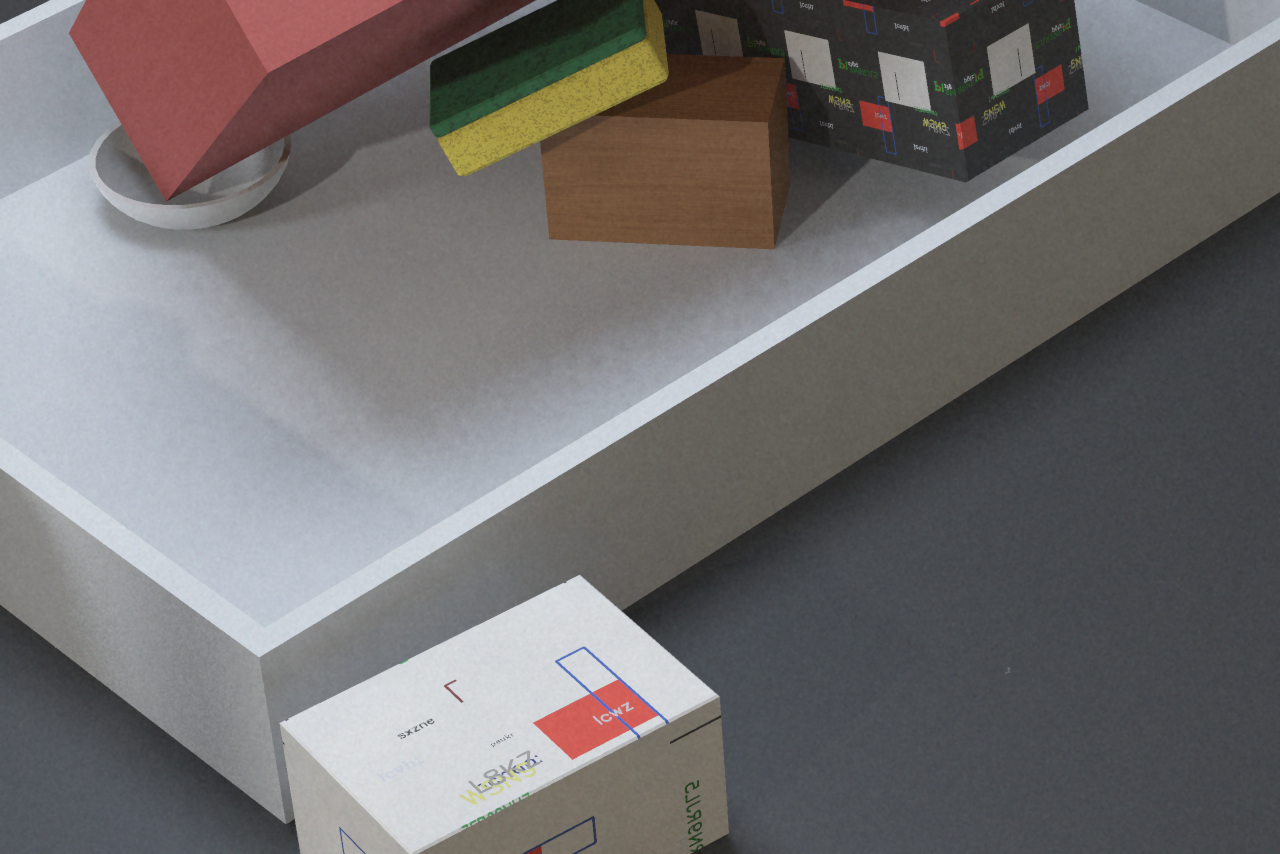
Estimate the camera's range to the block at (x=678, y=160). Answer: 1.55 metres.
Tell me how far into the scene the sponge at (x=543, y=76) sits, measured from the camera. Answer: 1.51 metres.
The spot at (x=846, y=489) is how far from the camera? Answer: 1.45 metres.
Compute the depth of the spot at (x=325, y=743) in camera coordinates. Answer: 1.26 metres.
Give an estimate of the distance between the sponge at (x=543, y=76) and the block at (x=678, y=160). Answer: 0.07 metres.
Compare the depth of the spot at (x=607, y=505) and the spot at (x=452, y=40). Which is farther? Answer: The spot at (x=452, y=40).
